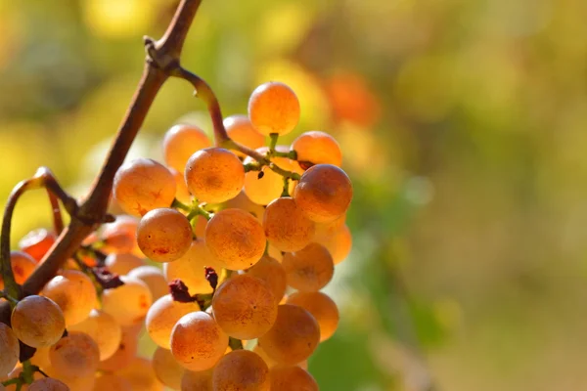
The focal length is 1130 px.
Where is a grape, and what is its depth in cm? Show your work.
Pixel: (245, 307)
Edges: (224, 282), (265, 331)
Apparent size = sqrt((265 - 224)**2 + (331 - 282)**2) = 64 px
Real size ~ 1.4 cm
Distance = focal length * real size / apparent size = 1130 * 1.4 / 64 = 24.7 cm
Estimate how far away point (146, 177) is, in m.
0.26
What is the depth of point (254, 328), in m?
0.24
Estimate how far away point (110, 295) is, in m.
0.28
